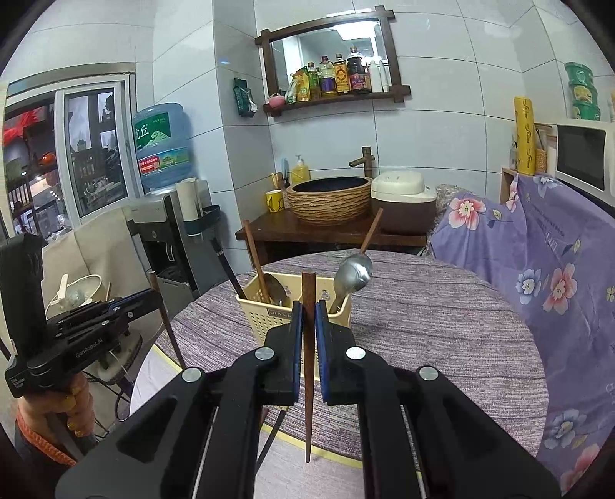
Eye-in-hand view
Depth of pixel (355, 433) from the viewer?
About 0.233 m.
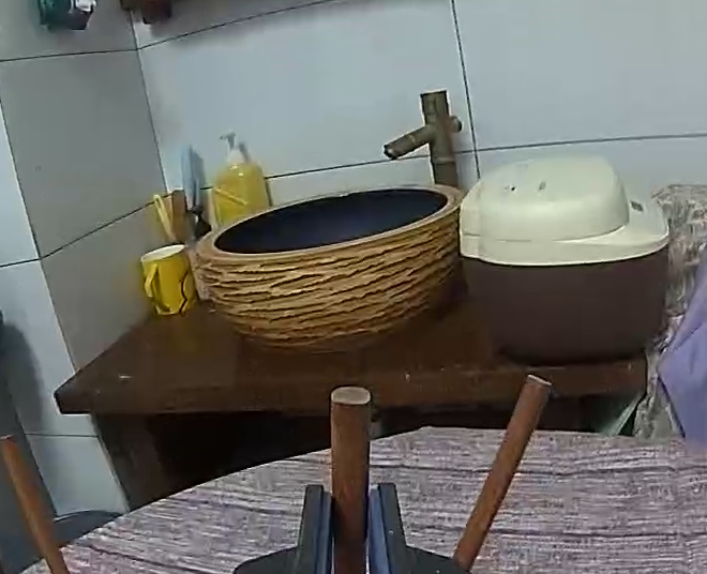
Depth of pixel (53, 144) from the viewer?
About 0.922 m.
